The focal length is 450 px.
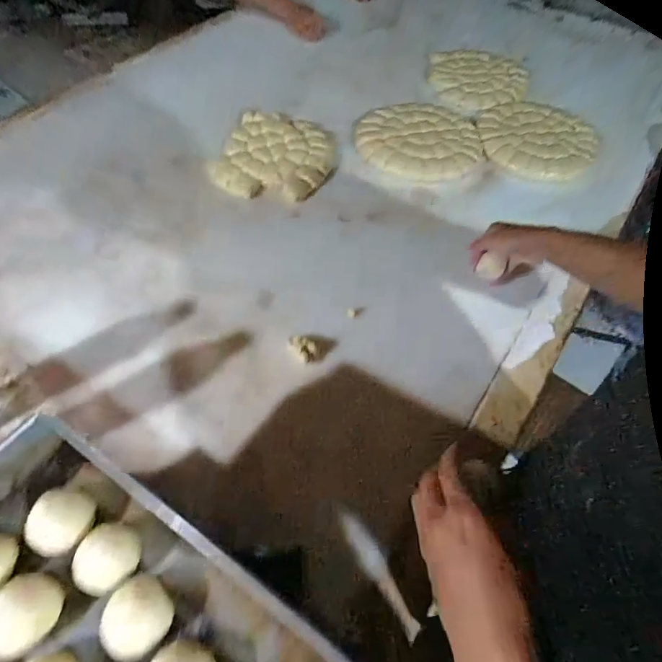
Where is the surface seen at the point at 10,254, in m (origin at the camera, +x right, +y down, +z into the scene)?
(-0.521, -0.124, 0.726)

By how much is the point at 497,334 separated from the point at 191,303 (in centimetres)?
49.9

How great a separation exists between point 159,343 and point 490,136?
0.80m

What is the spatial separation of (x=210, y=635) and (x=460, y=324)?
1.836 ft

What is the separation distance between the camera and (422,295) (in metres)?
0.75

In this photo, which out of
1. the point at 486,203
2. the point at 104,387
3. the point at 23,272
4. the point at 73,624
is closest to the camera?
the point at 73,624

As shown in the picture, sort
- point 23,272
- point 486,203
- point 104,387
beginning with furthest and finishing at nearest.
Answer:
point 486,203
point 23,272
point 104,387

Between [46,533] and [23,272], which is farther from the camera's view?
[23,272]

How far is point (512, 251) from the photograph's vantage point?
664 mm

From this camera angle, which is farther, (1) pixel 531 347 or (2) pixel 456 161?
(2) pixel 456 161

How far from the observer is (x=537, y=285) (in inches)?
30.26

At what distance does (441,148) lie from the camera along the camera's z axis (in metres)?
0.95

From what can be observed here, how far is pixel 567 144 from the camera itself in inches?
37.93

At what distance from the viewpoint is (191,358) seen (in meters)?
0.69

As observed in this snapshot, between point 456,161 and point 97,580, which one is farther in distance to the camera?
point 456,161

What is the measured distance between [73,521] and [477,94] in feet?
3.66

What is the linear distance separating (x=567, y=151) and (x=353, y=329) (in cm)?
64.0

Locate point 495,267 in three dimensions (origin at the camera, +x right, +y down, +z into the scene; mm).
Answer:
(257, -100, 700)

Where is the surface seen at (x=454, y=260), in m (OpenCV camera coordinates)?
(0.223, -0.127, 0.807)

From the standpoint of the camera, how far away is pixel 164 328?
679 mm

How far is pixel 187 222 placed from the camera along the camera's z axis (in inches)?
33.79

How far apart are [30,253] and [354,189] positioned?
0.58m

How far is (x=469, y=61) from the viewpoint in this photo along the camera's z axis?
1.10 metres
